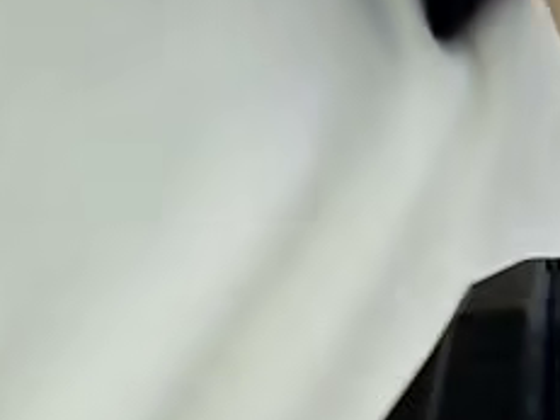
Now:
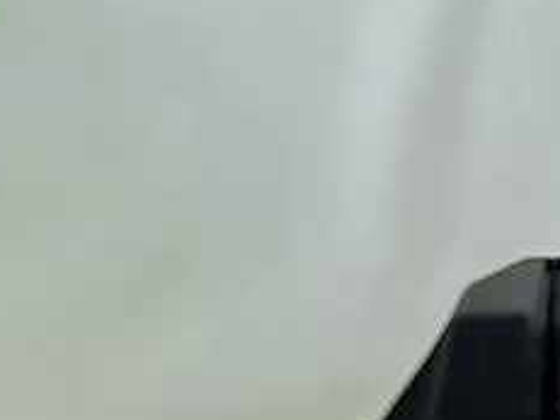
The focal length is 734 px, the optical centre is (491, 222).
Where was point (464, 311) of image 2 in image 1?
on the gripper
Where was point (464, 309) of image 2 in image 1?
on the gripper
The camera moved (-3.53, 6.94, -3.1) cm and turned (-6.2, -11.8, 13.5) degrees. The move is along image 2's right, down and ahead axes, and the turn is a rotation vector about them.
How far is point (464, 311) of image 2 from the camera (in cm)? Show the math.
Match in image 1: it moves with the camera, so can't triangulate
Depth by eye ≈ 7.6 cm
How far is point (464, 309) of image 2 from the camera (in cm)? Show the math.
Match in image 1: it moves with the camera, so can't triangulate
Depth by eye ≈ 7.6 cm
